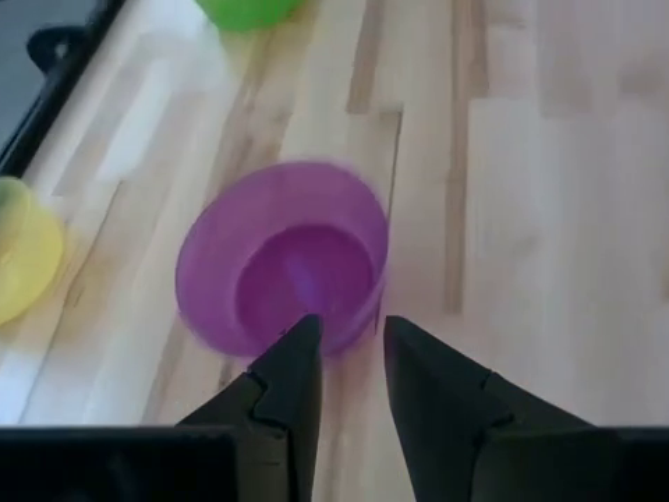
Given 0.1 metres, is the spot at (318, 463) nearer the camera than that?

no

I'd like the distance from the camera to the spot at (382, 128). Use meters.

0.327 metres

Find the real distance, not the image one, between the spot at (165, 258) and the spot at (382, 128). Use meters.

0.183 metres

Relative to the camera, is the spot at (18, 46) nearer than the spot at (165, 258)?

no

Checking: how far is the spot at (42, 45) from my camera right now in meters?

0.512 metres

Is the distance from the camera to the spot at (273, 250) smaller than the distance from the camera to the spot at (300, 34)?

yes

